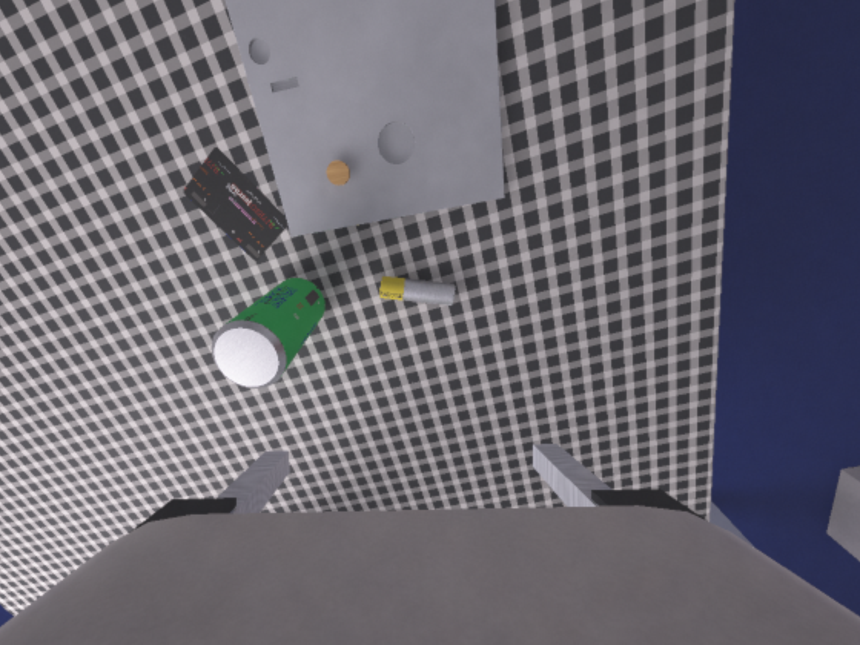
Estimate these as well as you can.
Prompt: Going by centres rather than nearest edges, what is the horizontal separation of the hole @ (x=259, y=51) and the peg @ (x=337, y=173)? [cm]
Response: 10 cm

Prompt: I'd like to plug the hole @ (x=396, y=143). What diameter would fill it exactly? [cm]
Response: 3 cm

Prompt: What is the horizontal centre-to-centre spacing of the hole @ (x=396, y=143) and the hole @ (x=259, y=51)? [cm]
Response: 12 cm

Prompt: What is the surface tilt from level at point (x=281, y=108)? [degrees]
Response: 0°

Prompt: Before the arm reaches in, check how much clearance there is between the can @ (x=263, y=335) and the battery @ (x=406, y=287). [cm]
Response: 6 cm

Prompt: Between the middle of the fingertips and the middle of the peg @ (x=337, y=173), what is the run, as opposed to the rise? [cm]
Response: 13 cm

